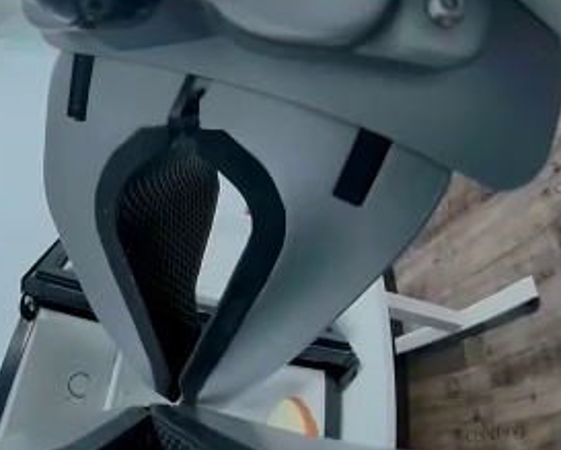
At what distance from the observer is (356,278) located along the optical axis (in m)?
0.081

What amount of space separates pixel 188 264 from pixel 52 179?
0.059 metres

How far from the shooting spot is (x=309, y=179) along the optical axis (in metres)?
0.075

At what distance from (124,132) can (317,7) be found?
5.5 cm

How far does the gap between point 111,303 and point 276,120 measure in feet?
0.253

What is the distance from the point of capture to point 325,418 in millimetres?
425

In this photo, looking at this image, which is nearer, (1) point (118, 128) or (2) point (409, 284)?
(1) point (118, 128)

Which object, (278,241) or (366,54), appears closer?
(366,54)

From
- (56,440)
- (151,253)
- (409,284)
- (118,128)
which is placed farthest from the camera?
(409,284)

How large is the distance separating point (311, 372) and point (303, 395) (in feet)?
0.133

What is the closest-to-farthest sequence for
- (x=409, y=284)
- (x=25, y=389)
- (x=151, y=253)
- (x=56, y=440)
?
(x=56, y=440) < (x=151, y=253) < (x=25, y=389) < (x=409, y=284)

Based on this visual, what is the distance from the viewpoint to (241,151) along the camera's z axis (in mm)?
76

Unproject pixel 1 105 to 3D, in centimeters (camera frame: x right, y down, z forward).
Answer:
(-126.4, -63.4, 102.7)

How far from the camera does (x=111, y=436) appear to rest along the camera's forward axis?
5.8 centimetres

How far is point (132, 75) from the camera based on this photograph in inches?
2.83

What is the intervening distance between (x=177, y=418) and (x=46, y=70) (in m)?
1.938

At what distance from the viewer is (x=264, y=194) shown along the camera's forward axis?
0.262 feet

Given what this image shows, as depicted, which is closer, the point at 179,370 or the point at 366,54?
the point at 366,54

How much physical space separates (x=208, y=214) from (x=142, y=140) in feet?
0.163

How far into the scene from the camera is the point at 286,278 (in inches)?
3.33

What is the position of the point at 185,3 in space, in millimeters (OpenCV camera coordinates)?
(-15, -45, 54)

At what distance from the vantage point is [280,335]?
92 mm

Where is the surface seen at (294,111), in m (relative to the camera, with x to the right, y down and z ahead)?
(0.004, -0.025, 0.071)
